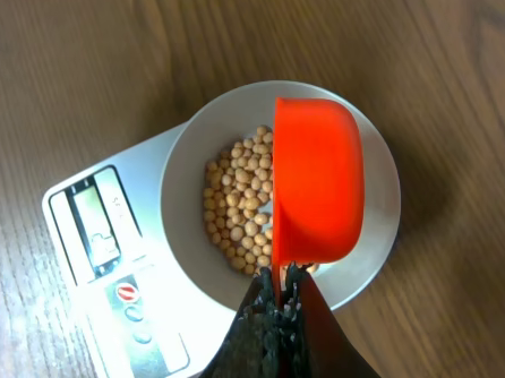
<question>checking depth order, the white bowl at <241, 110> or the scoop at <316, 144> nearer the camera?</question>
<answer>I'd say the scoop.</answer>
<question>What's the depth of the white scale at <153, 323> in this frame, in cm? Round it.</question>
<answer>That's 23 cm.</answer>
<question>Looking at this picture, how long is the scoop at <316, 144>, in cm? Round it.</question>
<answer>It measures roughly 5 cm.</answer>
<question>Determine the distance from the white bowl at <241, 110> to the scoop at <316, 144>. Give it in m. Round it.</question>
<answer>They're about 0.10 m apart.</answer>
